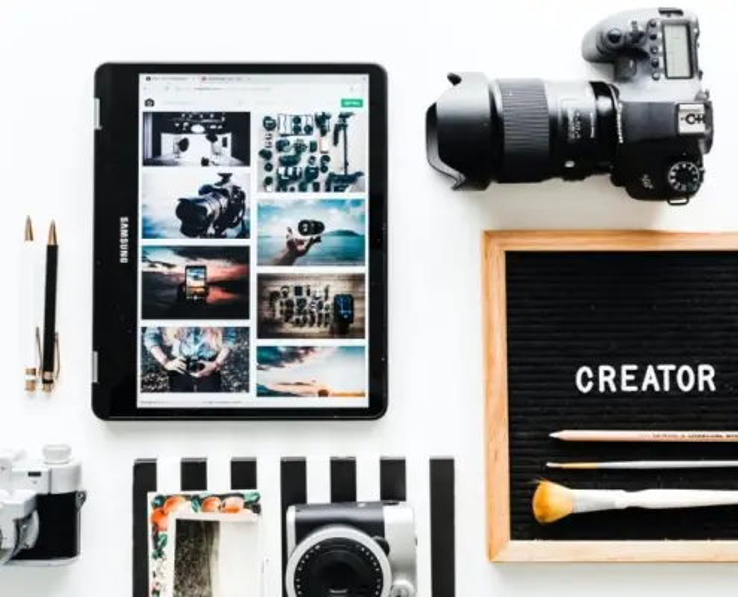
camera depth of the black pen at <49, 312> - 1066 millimetres.
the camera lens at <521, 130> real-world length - 147 millimetres.
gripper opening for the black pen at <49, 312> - 10 millimetres.
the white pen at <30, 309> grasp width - 11 millimetres.
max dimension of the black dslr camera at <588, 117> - 222 millimetres.
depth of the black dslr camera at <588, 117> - 1017 millimetres.
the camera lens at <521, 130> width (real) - 79 millimetres.
